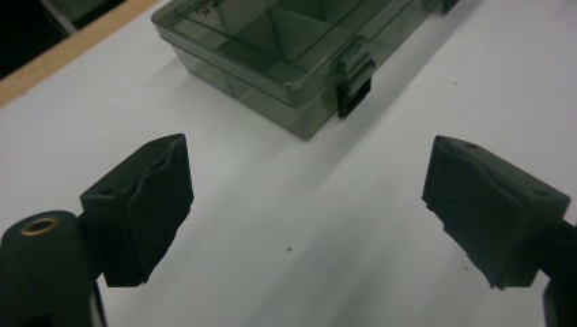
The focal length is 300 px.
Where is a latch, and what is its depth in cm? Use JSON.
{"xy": [355, 61], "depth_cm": 15.2}
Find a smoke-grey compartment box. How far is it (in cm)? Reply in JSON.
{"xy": [289, 53], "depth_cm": 16.0}
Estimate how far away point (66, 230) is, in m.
0.062
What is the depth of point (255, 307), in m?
0.130
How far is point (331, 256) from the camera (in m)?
0.136
